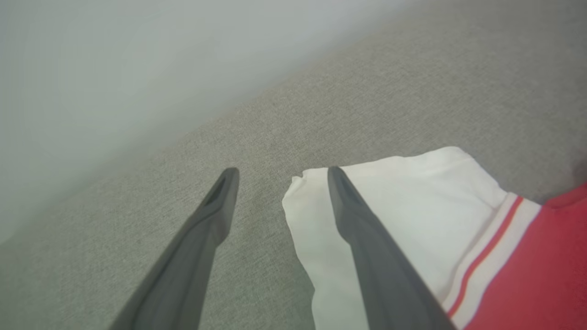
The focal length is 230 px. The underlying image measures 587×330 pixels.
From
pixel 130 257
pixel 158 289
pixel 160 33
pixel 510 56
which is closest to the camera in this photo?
pixel 158 289

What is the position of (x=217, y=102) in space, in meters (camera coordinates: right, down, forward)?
(-0.129, -0.094, 0.388)

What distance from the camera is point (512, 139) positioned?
0.173 m

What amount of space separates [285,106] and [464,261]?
0.195m

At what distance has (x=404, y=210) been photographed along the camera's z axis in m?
0.157

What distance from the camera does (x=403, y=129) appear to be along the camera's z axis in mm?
194

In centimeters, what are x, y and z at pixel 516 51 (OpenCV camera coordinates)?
(22.8, -10.8, 21.8)

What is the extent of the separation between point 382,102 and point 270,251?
0.166 metres

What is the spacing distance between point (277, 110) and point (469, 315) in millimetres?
218

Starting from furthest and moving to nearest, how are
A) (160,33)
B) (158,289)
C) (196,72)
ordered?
(196,72) → (160,33) → (158,289)

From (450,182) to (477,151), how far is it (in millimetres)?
41

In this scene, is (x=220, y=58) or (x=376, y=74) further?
(x=220, y=58)

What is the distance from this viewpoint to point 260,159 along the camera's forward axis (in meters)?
0.208

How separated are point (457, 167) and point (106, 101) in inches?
15.97

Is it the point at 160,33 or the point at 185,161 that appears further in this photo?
the point at 160,33

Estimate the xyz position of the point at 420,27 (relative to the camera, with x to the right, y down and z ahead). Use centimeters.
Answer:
(15.4, -15.6, 26.6)

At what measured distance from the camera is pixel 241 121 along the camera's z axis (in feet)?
0.809

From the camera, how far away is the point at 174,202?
0.670ft

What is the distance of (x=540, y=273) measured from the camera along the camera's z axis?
125mm

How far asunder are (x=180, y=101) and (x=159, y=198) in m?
0.196

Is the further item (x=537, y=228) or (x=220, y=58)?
(x=220, y=58)

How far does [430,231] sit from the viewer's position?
14.7cm

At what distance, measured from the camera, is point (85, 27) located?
0.233 meters
